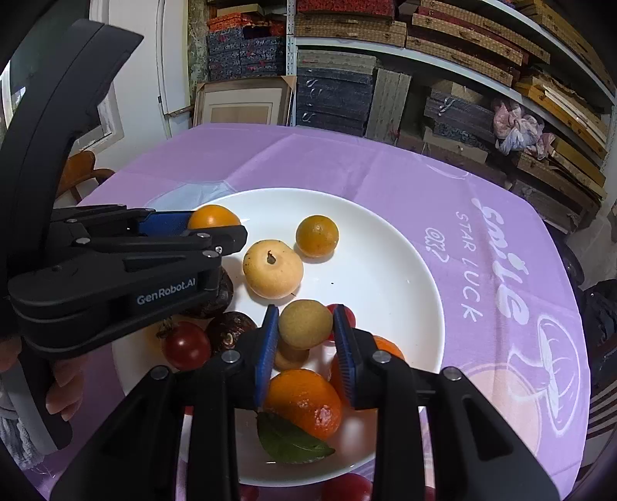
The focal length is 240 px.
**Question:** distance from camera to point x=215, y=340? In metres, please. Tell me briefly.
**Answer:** Roughly 0.137 m.

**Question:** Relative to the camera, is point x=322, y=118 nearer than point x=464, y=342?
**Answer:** no

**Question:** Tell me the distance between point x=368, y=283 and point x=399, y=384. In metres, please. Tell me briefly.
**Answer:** Roughly 0.142 m in a straight line.

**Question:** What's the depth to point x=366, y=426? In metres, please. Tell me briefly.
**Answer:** 0.112 m or so.

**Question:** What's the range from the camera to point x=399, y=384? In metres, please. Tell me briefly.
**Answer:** I'd estimate 0.061 m.

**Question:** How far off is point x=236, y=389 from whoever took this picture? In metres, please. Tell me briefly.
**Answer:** Maybe 0.064 m.

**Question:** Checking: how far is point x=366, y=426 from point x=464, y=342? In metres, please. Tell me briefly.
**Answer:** It comes to 0.121 m.

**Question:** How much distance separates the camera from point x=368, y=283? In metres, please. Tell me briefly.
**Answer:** 0.199 m, roughly.

